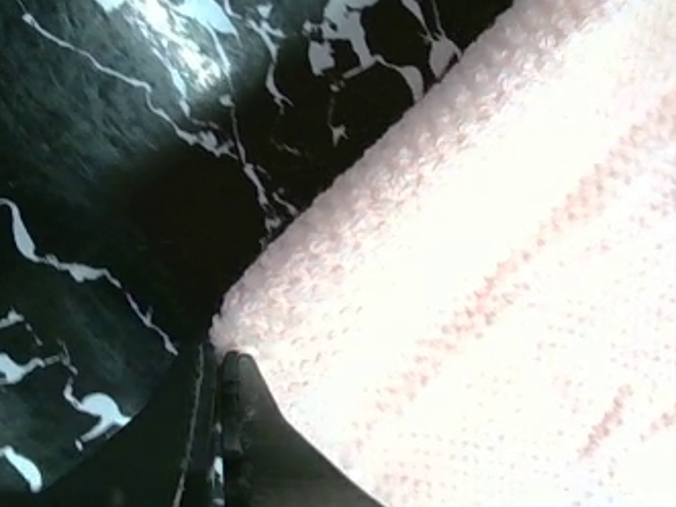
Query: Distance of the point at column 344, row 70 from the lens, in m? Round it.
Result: 0.20 m.
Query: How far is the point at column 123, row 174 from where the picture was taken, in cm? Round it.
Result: 18 cm.
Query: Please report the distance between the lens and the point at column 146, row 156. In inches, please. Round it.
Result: 7 in.
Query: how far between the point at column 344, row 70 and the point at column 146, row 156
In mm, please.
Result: 54 mm.
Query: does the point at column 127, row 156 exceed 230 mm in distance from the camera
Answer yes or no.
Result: No.
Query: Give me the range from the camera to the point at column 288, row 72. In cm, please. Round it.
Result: 19 cm.
